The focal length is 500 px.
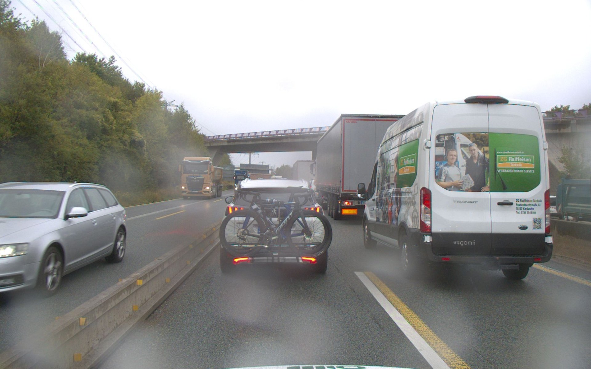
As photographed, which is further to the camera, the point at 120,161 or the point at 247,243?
the point at 120,161

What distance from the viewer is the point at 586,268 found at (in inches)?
372

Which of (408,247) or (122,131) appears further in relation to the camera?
(122,131)

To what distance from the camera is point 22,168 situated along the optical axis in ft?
84.1

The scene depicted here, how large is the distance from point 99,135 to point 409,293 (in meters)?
34.2

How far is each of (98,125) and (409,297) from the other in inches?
1327

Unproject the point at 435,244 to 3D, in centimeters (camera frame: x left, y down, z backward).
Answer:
(-194, 86, -711)

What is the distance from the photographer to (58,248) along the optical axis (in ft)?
23.5

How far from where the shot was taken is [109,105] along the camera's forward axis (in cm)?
4106

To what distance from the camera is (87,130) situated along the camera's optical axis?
1411 inches

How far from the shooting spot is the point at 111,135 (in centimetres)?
3913

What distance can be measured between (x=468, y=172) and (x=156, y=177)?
45116 millimetres

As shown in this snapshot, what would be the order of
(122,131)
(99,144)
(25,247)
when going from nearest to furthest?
(25,247), (99,144), (122,131)

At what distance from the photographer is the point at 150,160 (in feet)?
156

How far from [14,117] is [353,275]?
2423cm

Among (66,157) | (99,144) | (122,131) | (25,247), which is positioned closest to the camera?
(25,247)

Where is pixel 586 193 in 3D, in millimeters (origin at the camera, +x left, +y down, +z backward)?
(-9069, 355, -15746)

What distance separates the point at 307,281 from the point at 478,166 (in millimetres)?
2882

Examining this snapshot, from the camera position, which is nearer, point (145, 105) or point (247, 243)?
point (247, 243)

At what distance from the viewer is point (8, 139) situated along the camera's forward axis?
2280cm

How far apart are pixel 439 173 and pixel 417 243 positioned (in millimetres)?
1102

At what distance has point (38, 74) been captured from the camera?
30849 mm

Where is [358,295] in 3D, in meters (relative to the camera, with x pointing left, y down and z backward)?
(-0.81, 1.51, -6.90)
